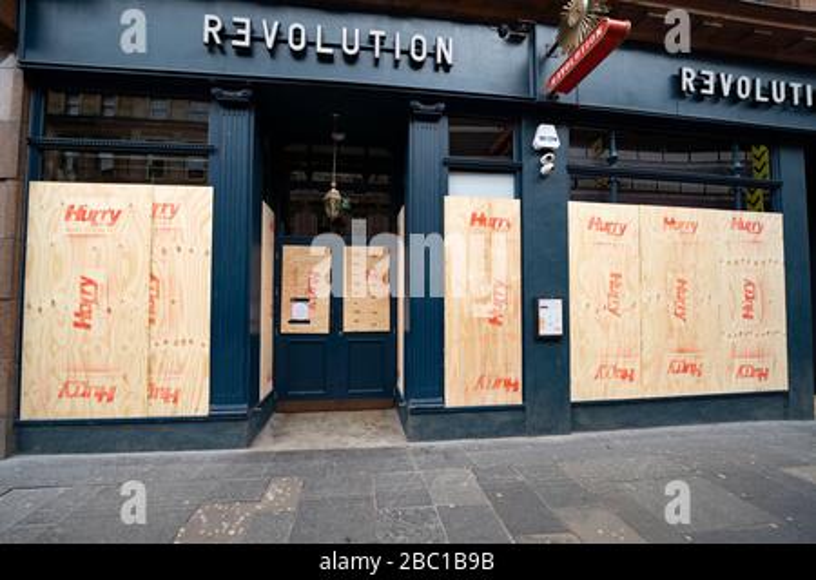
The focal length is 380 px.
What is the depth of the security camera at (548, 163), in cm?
553.5
